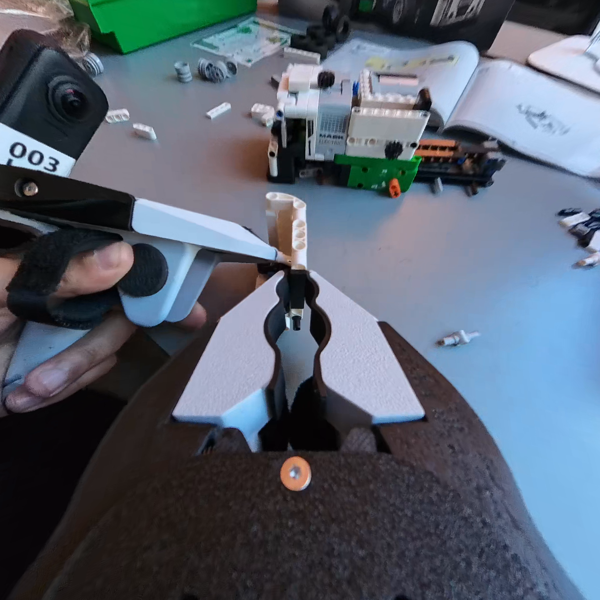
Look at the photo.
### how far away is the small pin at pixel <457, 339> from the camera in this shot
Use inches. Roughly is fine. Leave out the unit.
6

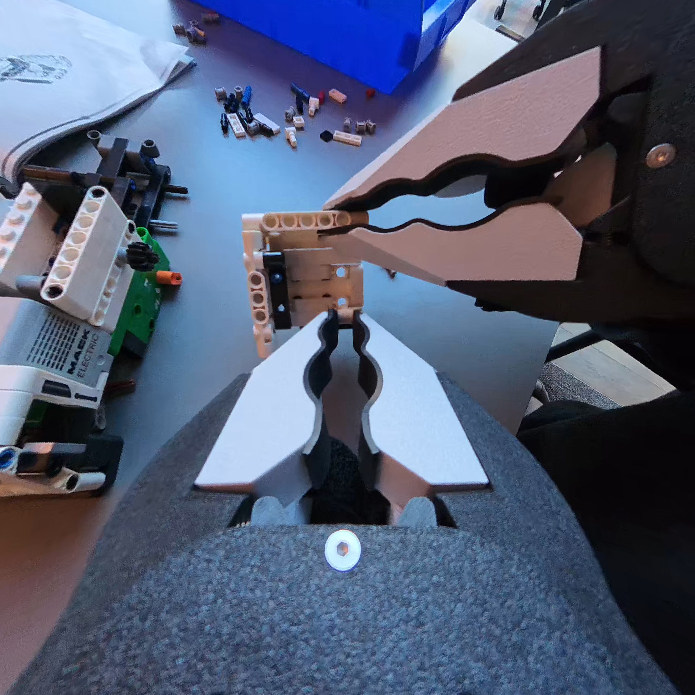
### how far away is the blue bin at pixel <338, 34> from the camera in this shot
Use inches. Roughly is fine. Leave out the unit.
10

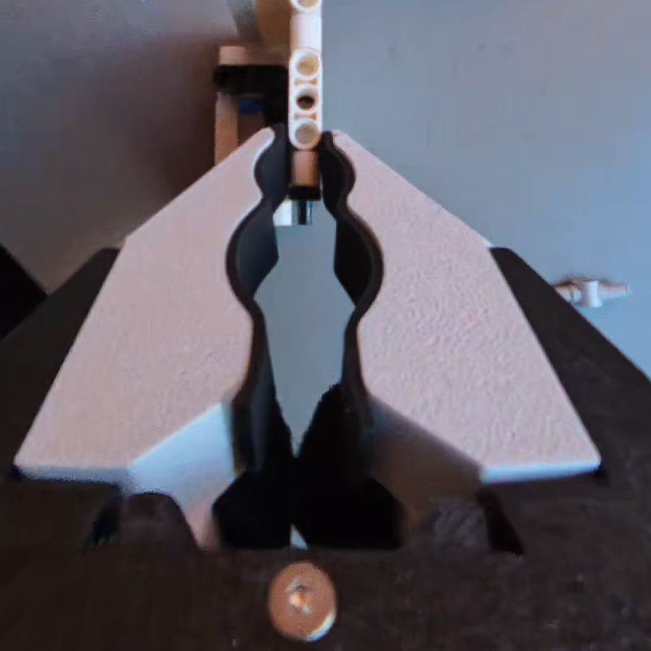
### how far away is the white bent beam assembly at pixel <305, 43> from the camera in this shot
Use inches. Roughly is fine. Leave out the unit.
5

